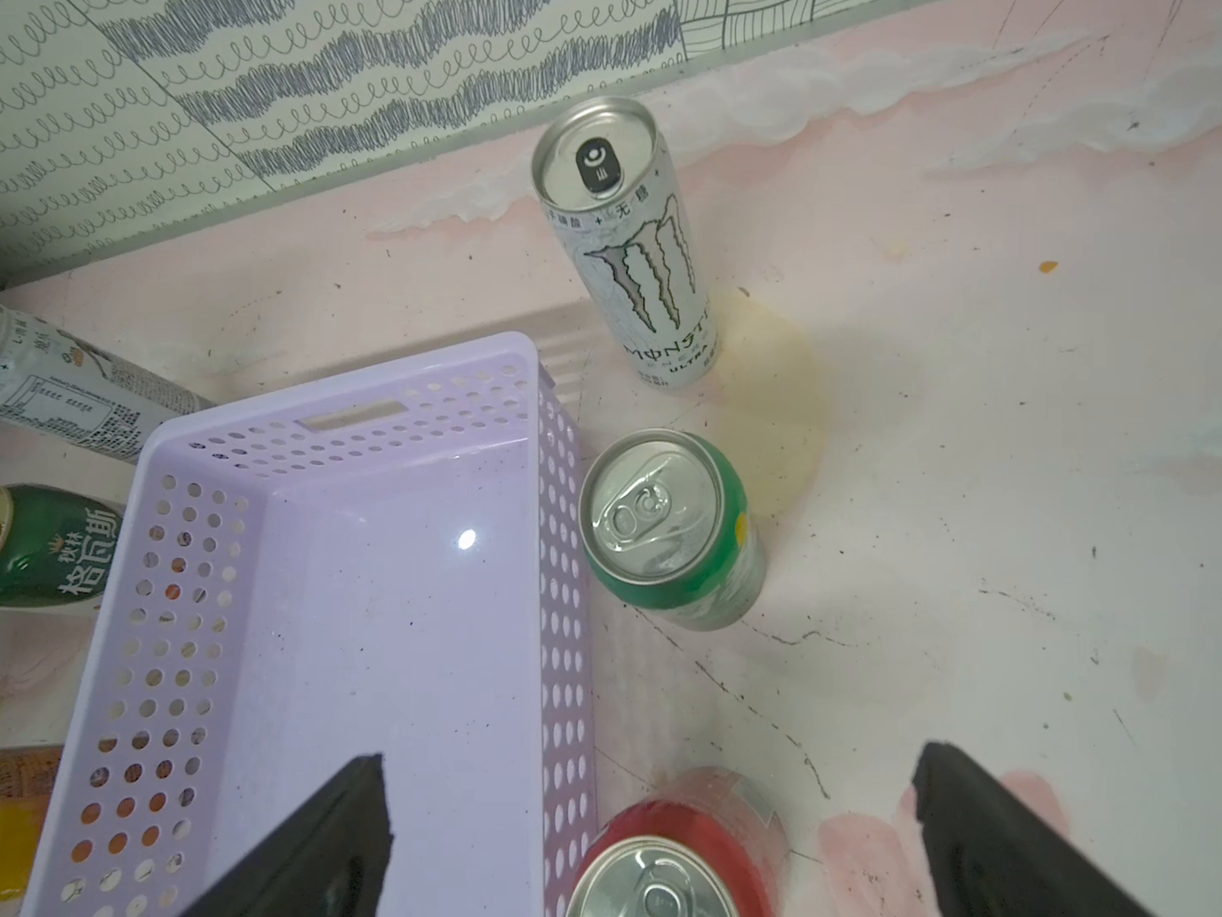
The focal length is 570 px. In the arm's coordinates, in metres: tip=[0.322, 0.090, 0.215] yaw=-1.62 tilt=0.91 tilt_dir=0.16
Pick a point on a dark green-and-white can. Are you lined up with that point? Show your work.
Dark green-and-white can: pixel (669, 537)
Spot straight below the gripper: (758, 751)
Error right in the image ≈ -0.016 m
Error up in the image ≈ 0.066 m
Image right, in the arm's axes = (cos(yaw), sin(yaw)) = (cos(-1.62), sin(-1.62)) = (-0.049, -0.999)
Image up, in the arm's axes = (-sin(yaw), cos(yaw)) = (0.999, -0.049)
Move = error right · image right + error up · image up = -0.016 · (-0.049, -0.999) + 0.066 · (0.999, -0.049) = (0.067, 0.013) m
New position = tip + move = (0.322, 0.090) + (0.067, 0.013) = (0.389, 0.103) m
Distance to move = √(0.067² + 0.013²) = 0.068 m
Lined up (within 0.02 m)? 0.068 ≥ 0.02, so no
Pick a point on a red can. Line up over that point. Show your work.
Red can: pixel (675, 900)
Spot straight below the gripper: (758, 751)
Error right in the image ≈ -0.016 m
Error up in the image ≈ -0.034 m
Image right, in the arm's axes = (cos(yaw), sin(yaw)) = (cos(-1.62), sin(-1.62)) = (-0.049, -0.999)
Image up, in the arm's axes = (-sin(yaw), cos(yaw)) = (0.999, -0.049)
Move = error right · image right + error up · image up = -0.016 · (-0.049, -0.999) + (-0.034) · (0.999, -0.049) = (-0.033, 0.018) m
New position = tip + move = (0.322, 0.090) + (-0.033, 0.018) = (0.289, 0.108) m
Distance to move = √((-0.033)² + 0.018²) = 0.038 m
Lined up already (within 0.02 m)? 0.038 ≥ 0.02, so no
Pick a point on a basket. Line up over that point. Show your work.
Basket: pixel (348, 604)
Spot straight below the gripper: (758, 751)
Error right in the image ≈ -0.251 m
Error up in the image ≈ 0.075 m
Image right, in the arm's axes = (cos(yaw), sin(yaw)) = (cos(-1.62), sin(-1.62)) = (-0.049, -0.999)
Image up, in the arm's axes = (-sin(yaw), cos(yaw)) = (0.999, -0.049)
Move = error right · image right + error up · image up = -0.251 · (-0.049, -0.999) + 0.075 · (0.999, -0.049) = (0.087, 0.247) m
New position = tip + move = (0.322, 0.090) + (0.087, 0.247) = (0.409, 0.337) m
Distance to move = √(0.087² + 0.247²) = 0.262 m
Lined up already (within 0.02 m)? 0.262 ≥ 0.02, so no
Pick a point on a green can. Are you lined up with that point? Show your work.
Green can: pixel (21, 550)
Spot straight below the gripper: (758, 751)
Error right in the image ≈ -0.371 m
Error up in the image ≈ 0.086 m
Image right, in the arm's axes = (cos(yaw), sin(yaw)) = (cos(-1.62), sin(-1.62)) = (-0.049, -0.999)
Image up, in the arm's axes = (-sin(yaw), cos(yaw)) = (0.999, -0.049)
Move = error right · image right + error up · image up = -0.371 · (-0.049, -0.999) + 0.086 · (0.999, -0.049) = (0.104, 0.366) m
New position = tip + move = (0.322, 0.090) + (0.104, 0.366) = (0.426, 0.456) m
Distance to move = √(0.104² + 0.366²) = 0.380 m
Lined up (within 0.02 m)? 0.380 ≥ 0.02, so no
